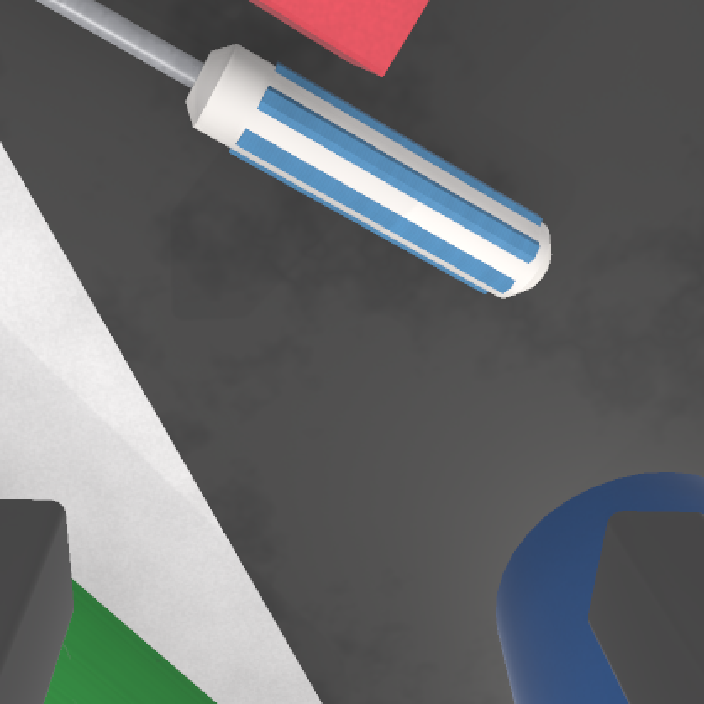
Give me the depth of the screwdriver at [296, 131]. Reply in plain English. Relative to the camera, the screwdriver at [296, 131] sits at a depth of 124 mm.
Along the direction of approach, how far does the spot at [168, 449] lie ahead of the tips? Reply in plain English. The forward distance from the fingertips along the gripper's axis to the spot at [168, 449] is 45 mm.
Determine whether the gripper is lined up with the spot at [168, 449] to a tolerance of 13 mm. no
In the left-right direction, how far is the screwdriver at [296, 131] from the fingers? Reply in plain English. The arm's lateral step to align the jaws with the screwdriver at [296, 131] is 5 mm to the left.
Needed: the hand-frame displacement taking the fingertips to the spot at [96, 205]. Reply in plain English. The arm brings its fingertips to the spot at [96, 205] by translating the gripper 40 mm to the left, 40 mm up and 45 mm forward.
